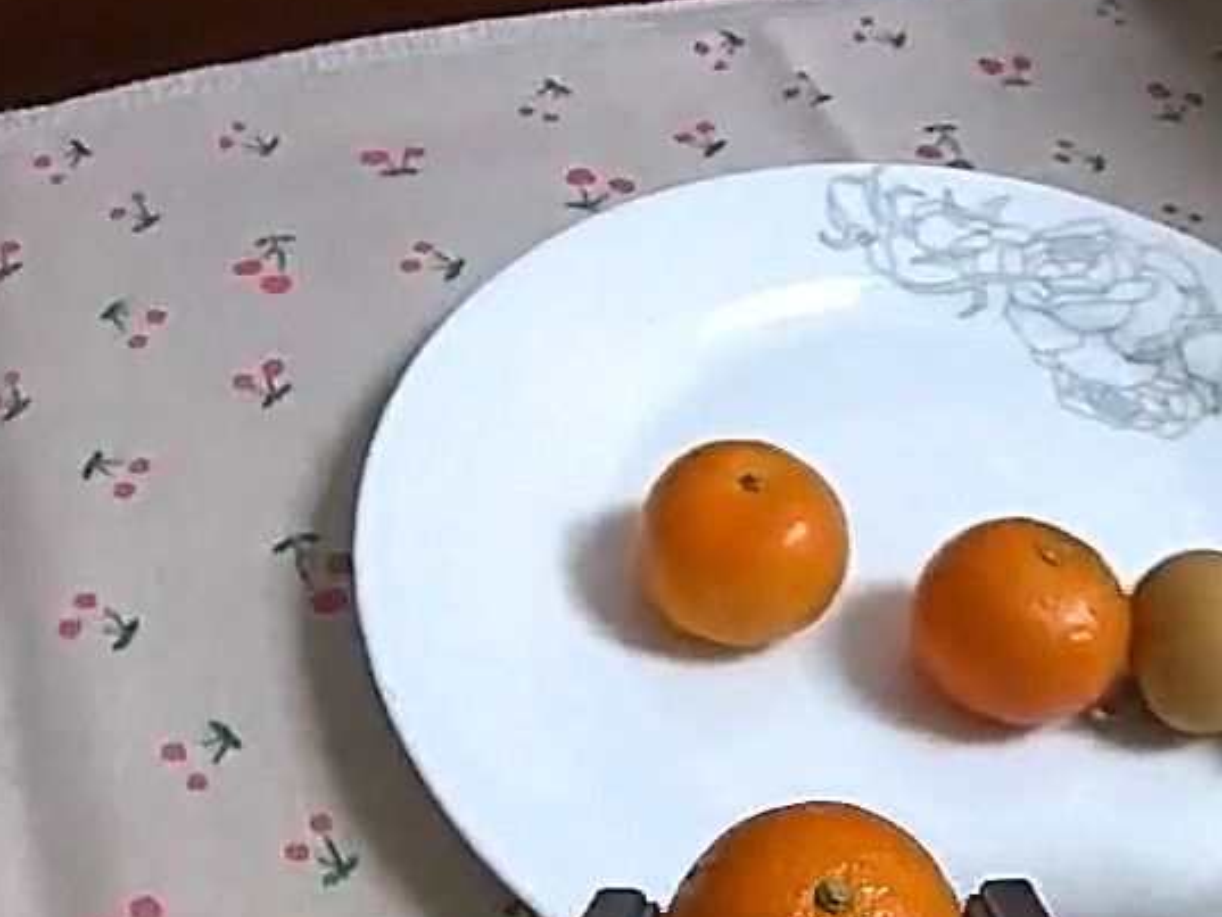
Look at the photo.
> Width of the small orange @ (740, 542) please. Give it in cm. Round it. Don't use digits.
three centimetres
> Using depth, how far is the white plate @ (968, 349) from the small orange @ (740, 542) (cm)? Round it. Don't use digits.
nine centimetres
